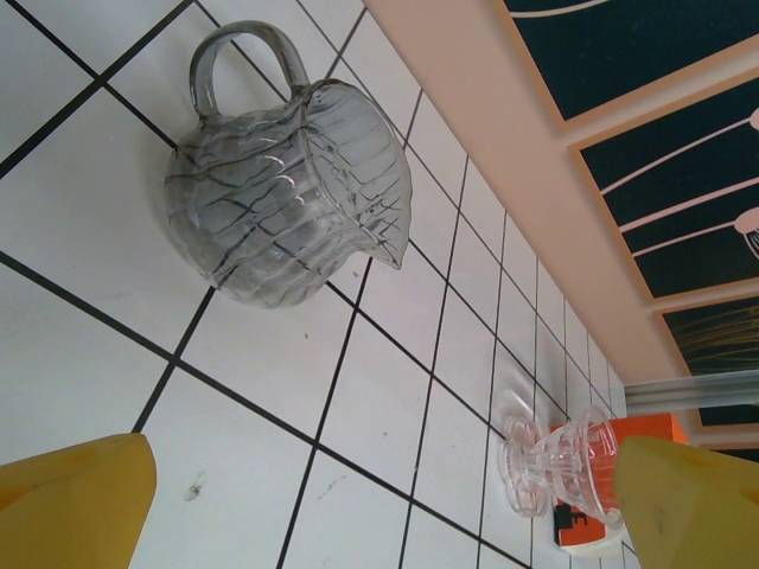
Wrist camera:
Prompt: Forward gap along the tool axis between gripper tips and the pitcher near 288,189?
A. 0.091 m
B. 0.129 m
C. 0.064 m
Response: B

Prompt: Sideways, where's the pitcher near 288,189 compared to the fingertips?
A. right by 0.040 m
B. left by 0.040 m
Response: B

